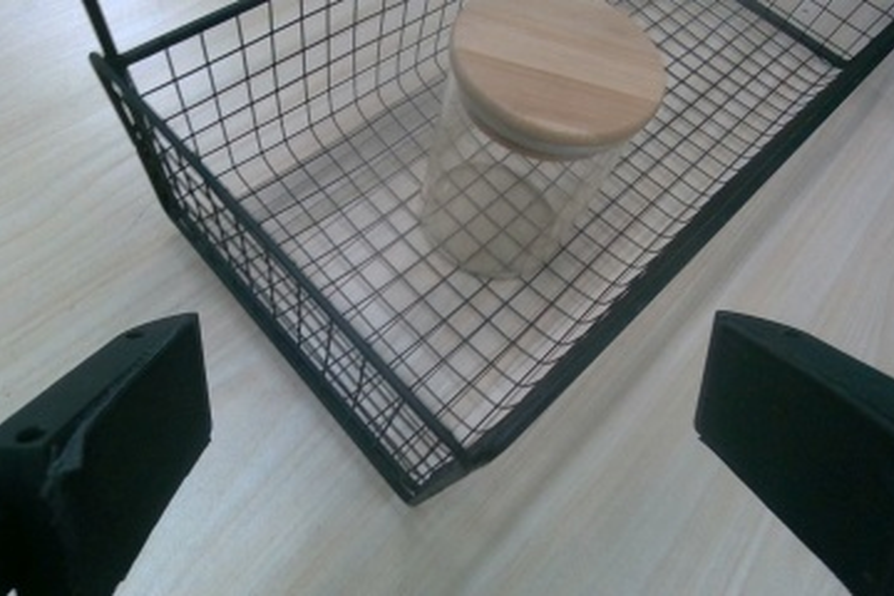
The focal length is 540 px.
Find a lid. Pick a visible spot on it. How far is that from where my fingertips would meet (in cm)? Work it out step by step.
Where the fingertips would meet: at (446, 334), depth ≈ 11.4 cm
Lid: at (555, 58), depth ≈ 16.1 cm
Ahead = object depth − fingertip depth = 16.1 − 11.4 = 4.7 cm
Right of the fingertips ≈ 3.7 cm
Down from the fingertips ≈ -7.9 cm
Distance = √(ahead² + right² + down²) = √(4.7² + 3.7² + (-7.9)²) = 9.9 cm
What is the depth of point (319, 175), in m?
0.239
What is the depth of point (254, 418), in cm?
19.1
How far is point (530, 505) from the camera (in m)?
0.189
